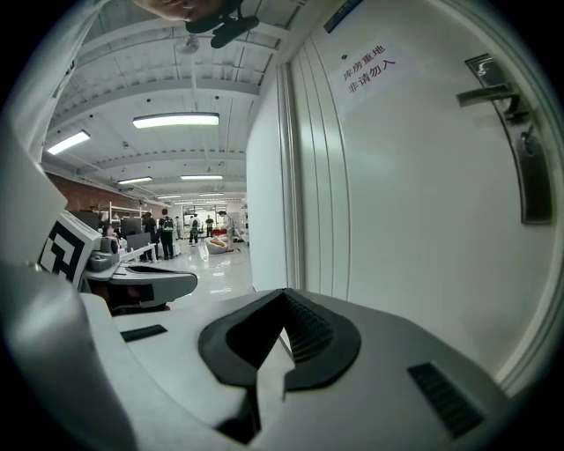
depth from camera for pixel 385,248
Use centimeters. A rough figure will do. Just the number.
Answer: 29
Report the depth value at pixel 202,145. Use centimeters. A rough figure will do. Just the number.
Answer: 246
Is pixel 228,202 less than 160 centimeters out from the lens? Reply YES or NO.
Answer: NO.
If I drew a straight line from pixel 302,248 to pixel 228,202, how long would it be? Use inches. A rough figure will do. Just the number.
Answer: 150
